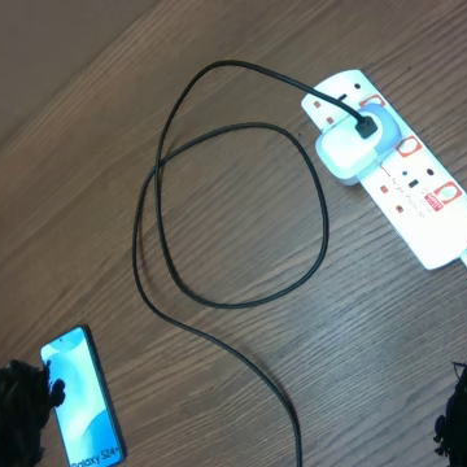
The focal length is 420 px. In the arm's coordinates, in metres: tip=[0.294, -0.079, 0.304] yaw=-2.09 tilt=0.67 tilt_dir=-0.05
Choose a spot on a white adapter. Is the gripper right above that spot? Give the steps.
White adapter: at (388, 161)
Going straight down, the gripper lands at: (370, 320)
Error right in the picture ≈ 0.023 m
Error up in the picture ≈ 0.141 m
Picture right, in the arm's axes = (cos(yaw), sin(yaw)) = (cos(-2.09), sin(-2.09)) = (-0.496, -0.868)
Picture up, in the arm's axes = (-sin(yaw), cos(yaw)) = (0.868, -0.496)
Move = error right × picture right + error up × picture up = 0.023 × (-0.496, -0.868) + 0.141 × (0.868, -0.496) = (0.111, -0.090) m
Goal = tip + move = (0.294, -0.079) + (0.111, -0.090) = (0.405, -0.169) m
Length of the move = √(0.111² + (-0.090)²) = 0.143 m
Lined up (within 0.02 m)? 0.143 ≥ 0.02, so no
